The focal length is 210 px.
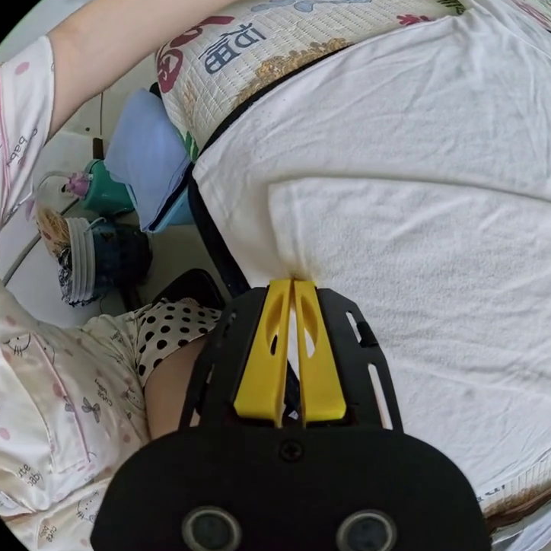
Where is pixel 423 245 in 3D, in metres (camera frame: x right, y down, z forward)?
(0.135, -0.029, 0.168)

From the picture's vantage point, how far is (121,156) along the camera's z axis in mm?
563

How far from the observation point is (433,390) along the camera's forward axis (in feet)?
0.56

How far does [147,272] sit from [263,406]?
4.689ft

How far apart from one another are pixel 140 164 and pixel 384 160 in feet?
2.18

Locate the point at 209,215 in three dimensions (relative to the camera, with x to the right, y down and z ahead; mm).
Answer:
(-101, -91, 314)

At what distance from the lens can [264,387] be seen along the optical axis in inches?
2.55

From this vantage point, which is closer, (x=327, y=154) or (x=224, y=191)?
(x=327, y=154)

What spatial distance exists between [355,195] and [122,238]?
127.7cm

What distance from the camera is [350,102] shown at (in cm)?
18.4

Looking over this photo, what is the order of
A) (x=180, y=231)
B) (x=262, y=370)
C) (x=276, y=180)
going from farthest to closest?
(x=180, y=231) > (x=276, y=180) > (x=262, y=370)

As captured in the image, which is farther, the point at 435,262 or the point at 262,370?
the point at 435,262

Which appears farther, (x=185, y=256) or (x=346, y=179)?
(x=185, y=256)

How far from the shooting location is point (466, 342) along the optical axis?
15.3 centimetres

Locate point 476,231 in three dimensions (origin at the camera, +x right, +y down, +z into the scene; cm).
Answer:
(18.8, -4.5, 14.5)

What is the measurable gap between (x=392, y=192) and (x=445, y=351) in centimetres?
16.6

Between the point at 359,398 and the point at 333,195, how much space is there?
0.19 meters

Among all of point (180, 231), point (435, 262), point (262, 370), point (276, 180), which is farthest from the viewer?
point (180, 231)

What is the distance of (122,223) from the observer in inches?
43.93

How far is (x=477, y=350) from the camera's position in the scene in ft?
0.48

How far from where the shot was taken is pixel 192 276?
2.307 ft

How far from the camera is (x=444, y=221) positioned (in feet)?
0.52

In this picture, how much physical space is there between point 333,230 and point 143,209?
0.66 meters
